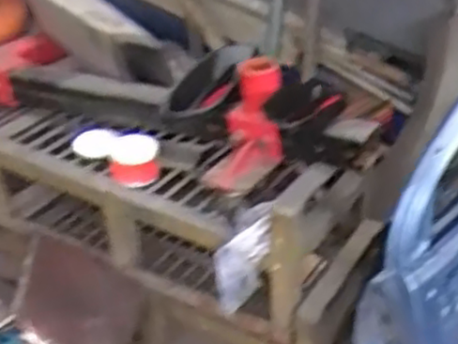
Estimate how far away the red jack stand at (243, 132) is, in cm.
146.9
